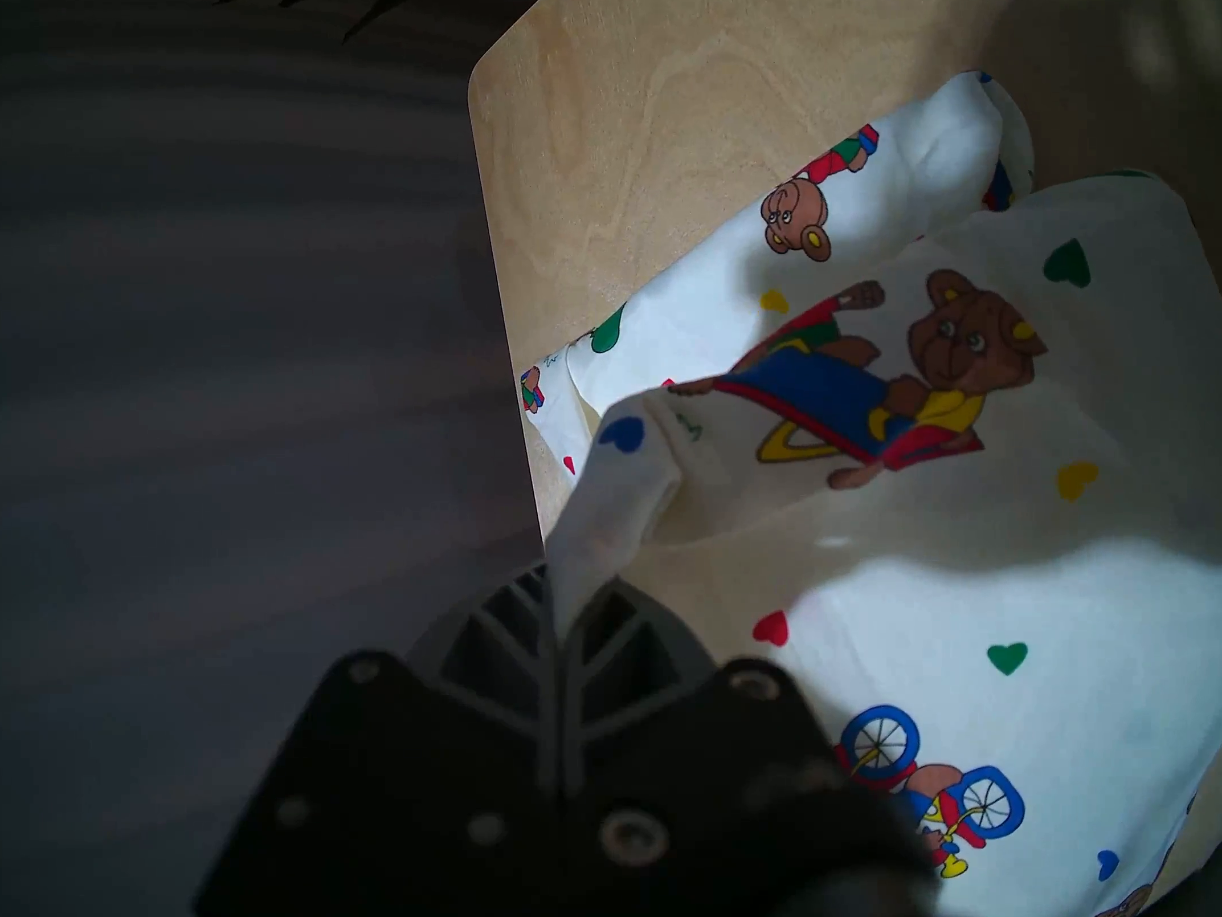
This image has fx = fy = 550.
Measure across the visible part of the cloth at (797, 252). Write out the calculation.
True size ≈ 20.8 cm
Edge pixels: (529, 422), (1019, 112)
Size in the image = sqrt((1019 - 529)^2 + (422 - 112)^2) = 580 px
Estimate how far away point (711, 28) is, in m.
0.187
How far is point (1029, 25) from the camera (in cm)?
11.3
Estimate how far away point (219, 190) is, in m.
0.661
